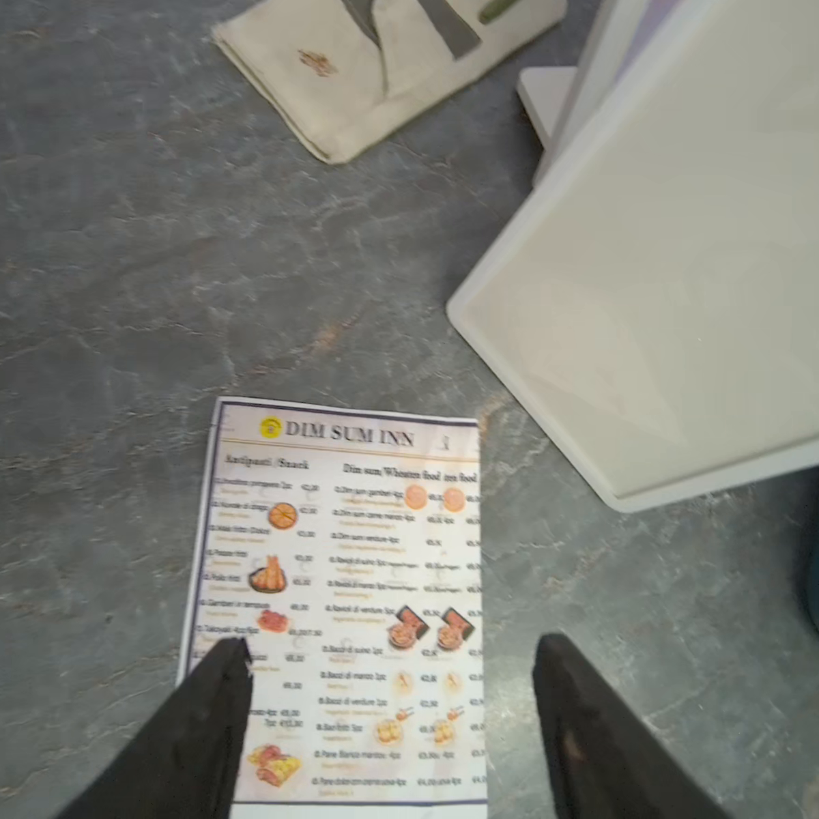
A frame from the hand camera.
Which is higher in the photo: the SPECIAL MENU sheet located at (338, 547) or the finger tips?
the SPECIAL MENU sheet located at (338, 547)
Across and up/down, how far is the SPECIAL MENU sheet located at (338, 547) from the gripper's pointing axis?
2.6 cm to the left; 10.5 cm down
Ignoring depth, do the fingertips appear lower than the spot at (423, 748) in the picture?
no
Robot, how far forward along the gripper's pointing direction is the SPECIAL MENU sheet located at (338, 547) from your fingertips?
roughly 14.3 cm
